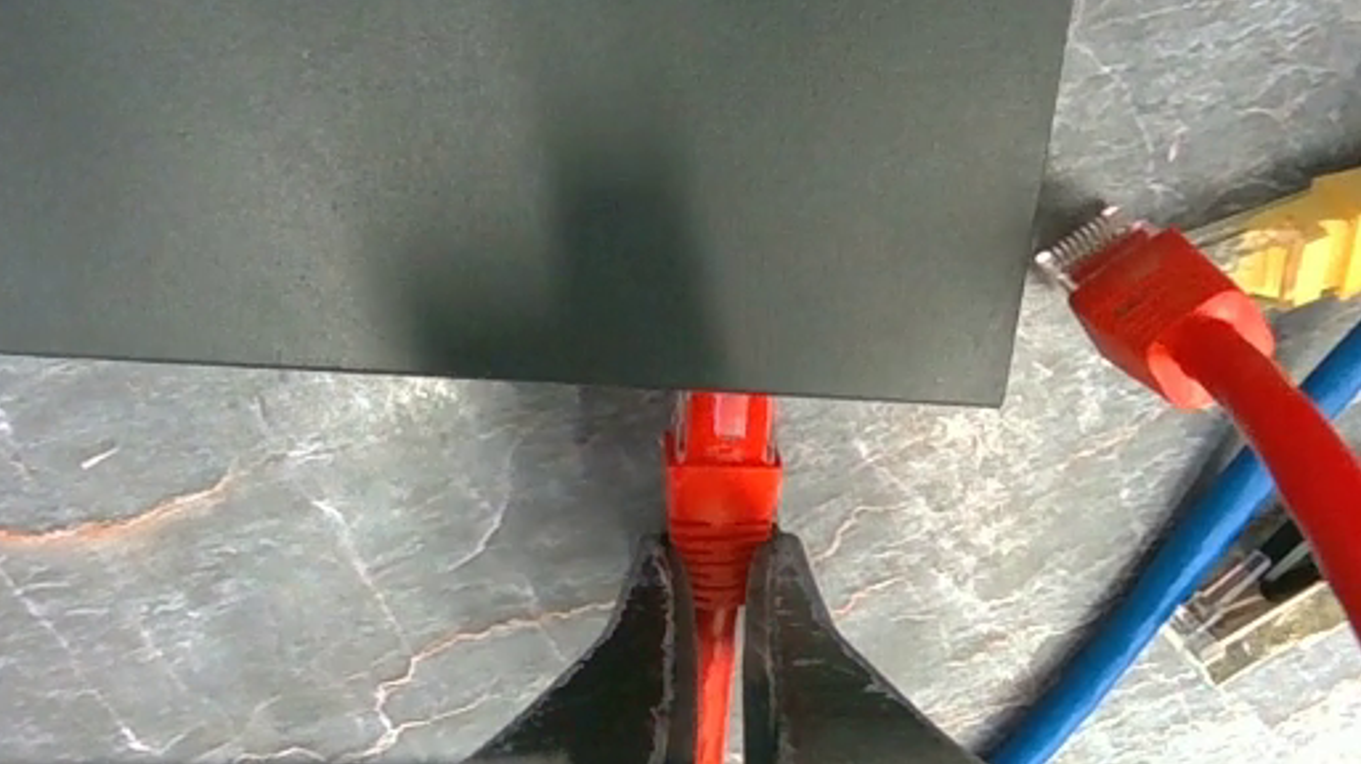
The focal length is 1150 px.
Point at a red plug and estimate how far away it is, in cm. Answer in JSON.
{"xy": [1142, 279], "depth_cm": 12.7}
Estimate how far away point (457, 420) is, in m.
0.14
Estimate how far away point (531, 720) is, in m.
0.09
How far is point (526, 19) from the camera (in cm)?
10.5
